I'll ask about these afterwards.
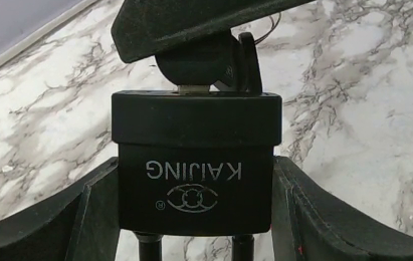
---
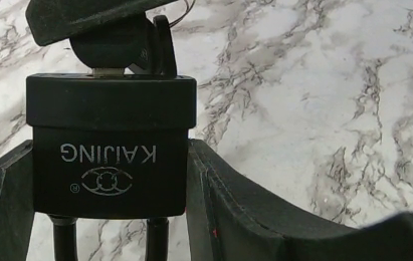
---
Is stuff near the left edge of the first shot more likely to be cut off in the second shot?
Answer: yes
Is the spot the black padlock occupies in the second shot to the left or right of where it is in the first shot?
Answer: left
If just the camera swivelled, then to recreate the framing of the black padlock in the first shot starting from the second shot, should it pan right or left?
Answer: left
